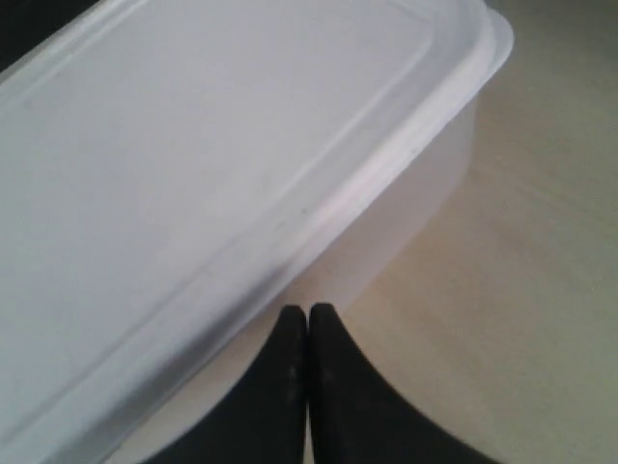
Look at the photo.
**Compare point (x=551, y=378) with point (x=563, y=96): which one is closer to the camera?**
Point (x=551, y=378).

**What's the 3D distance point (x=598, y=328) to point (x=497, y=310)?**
~2.7 cm.

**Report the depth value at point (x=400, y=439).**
~6.4 cm.

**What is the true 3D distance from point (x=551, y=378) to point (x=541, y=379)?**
~0.3 cm.

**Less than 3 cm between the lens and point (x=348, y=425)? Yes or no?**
No.

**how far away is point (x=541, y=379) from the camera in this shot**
~13.8 cm.

